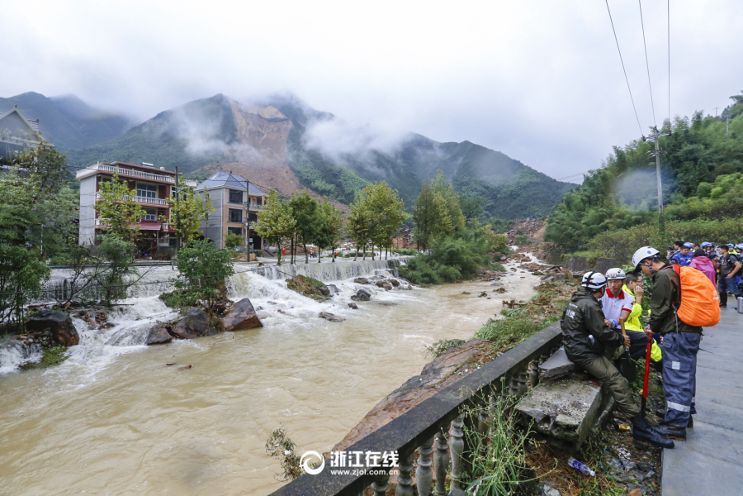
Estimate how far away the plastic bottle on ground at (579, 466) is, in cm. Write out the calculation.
Edges: (567, 459), (594, 475)
Actual span ≈ 22.8 cm
Span in pixels = √((594 - 567)² + (475 - 459)²) = 31 px
Focal length ≈ 320 px
Depth = focal length × actual span / span in pixels = 320 × 22.8 / 31 = 235.4 cm
